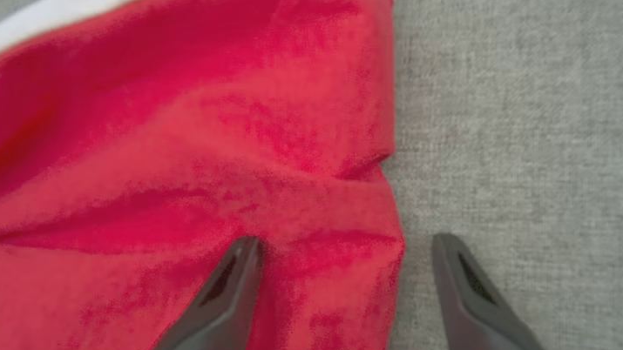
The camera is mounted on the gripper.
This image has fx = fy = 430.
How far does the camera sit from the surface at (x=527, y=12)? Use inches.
The depth is 4.4in.
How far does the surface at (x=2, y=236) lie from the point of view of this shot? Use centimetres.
I'd say 12.6cm.
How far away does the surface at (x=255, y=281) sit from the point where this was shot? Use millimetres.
About 97mm from the camera.
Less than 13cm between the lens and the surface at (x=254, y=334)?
yes
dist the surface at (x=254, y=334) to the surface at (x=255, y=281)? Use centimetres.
About 1.4cm.
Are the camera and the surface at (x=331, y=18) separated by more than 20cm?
no
